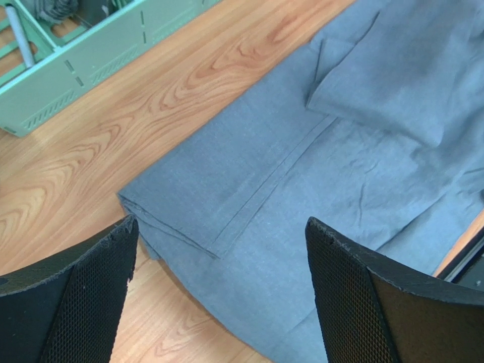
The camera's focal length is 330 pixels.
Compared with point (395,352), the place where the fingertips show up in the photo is higher.
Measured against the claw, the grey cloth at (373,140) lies right.
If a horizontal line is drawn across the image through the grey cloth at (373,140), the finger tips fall below it.
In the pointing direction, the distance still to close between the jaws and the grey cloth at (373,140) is 22.3 cm.
